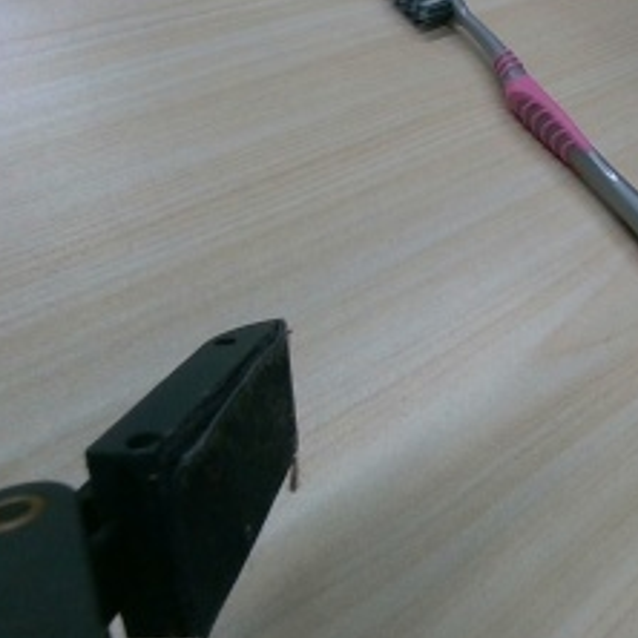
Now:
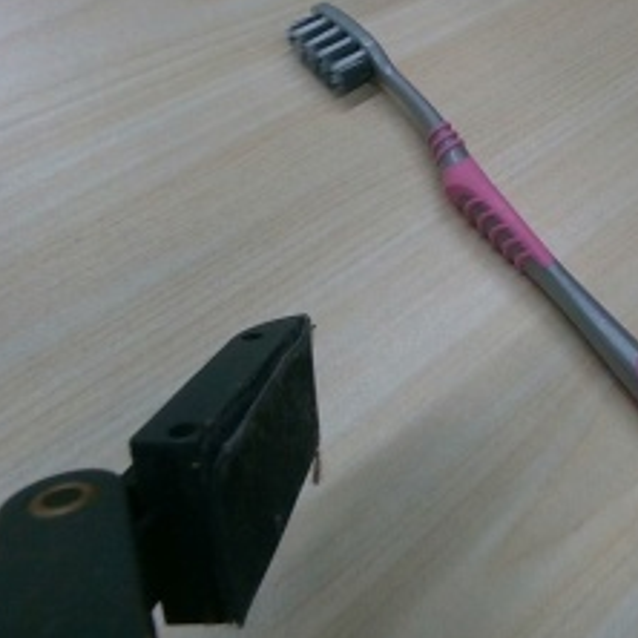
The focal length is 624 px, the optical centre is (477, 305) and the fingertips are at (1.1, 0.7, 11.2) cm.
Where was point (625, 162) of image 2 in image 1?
out of view
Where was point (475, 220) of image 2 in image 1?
[530, 121]
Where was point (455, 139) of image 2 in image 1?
[515, 62]
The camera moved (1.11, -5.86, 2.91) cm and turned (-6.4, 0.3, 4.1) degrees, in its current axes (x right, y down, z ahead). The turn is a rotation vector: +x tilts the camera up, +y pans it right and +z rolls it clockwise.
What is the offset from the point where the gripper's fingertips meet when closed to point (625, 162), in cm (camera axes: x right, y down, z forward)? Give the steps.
Same point in image 1: out of view, so can't triangulate
Depth ≈ 18.4 cm
Right of the camera = (x − centre x) × depth / focal length = (625 − 477) × 18.4 / 624 = 4.4 cm
Down from the camera = (y − centre y) × depth / focal length = (162 − 305) × 18.4 / 624 = -4.2 cm
From the fingertips = (right, down, depth) − fingertips = (4.4, -4.2, 18.4) − (1.1, 0.7, 11.2) = (3.3, -4.9, 7.2) cm
Between the fingers? no
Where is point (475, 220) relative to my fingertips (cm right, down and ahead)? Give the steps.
Same point in image 1: (530, 121)
Lens distortion: small
Corrected for the turn = (530, 121) rotated by (6.4, -0.3, -4.1) degrees = (512, 39)
Disparity in y = 39 − 220 = -181 px
Pixels from centre = 39 − 305 = -266 px
Depth = (focal length × move down − pixels from centre × move ahead) / disparity = (624 × (-5.86) − (-266) × 2.91) / (-181) = (-3656.64 − (-774.06)) / (-181) = -2882.58 / (-181) = 15.9 cm
Right of the camera = (x − centre x) × depth / focal length = (475 − 477) × 15.9 / 624 = -0.1 cm
Down from the camera = (y − centre y) × depth / focal length = (220 − 305) × 15.9 / 624 = -2.2 cm
From the fingertips = (right, down, depth) − fingertips = (-0.1, -2.2, 15.9) − (1.1, 0.7, 11.2) = (-1.2, -2.9, 4.7) cm
Between the fingers? no
